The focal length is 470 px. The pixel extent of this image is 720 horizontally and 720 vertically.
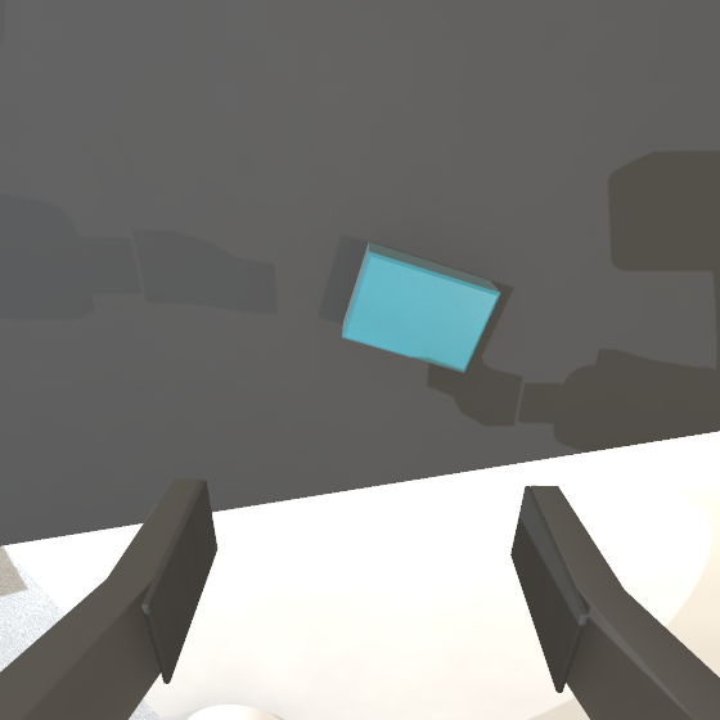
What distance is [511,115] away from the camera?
0.638ft

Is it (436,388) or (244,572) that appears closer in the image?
(436,388)

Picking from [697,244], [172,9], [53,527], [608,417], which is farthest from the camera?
[53,527]

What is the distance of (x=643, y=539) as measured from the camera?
0.299 metres

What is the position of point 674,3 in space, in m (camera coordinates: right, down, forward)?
(0.118, -0.134, 0.178)

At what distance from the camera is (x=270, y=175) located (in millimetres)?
205

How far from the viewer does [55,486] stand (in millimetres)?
280

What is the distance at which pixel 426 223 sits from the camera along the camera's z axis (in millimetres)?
213

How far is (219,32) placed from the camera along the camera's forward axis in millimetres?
183

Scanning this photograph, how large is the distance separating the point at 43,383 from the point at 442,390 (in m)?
0.212

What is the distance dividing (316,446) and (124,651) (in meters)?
0.189

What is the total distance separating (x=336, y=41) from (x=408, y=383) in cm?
15.5

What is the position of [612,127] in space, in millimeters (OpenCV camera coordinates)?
(105, -96, 196)

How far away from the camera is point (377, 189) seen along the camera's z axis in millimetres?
207

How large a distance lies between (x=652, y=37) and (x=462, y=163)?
0.271 feet

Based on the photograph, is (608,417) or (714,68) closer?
(714,68)

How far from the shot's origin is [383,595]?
12.72 inches
